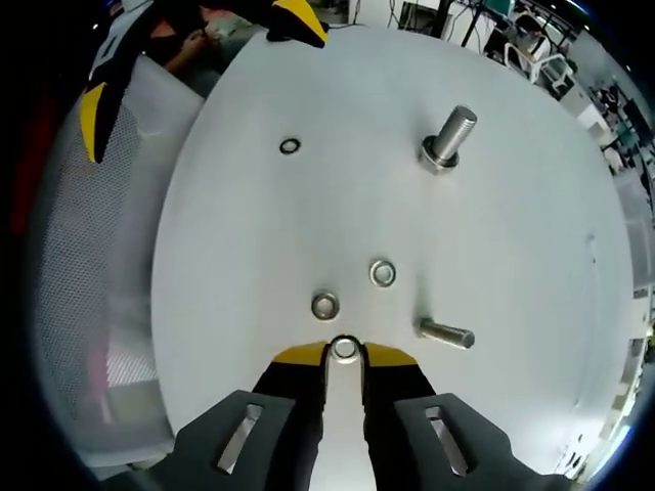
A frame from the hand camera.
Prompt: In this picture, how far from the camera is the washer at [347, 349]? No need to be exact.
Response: ~0.12 m

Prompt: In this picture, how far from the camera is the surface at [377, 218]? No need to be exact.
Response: ~0.16 m

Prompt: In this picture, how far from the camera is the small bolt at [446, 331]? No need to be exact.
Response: ~0.10 m

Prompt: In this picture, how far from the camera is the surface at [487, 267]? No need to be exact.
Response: ~0.15 m

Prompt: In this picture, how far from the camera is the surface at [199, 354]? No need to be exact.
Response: ~0.14 m

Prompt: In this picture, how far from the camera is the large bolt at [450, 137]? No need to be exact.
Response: ~0.13 m

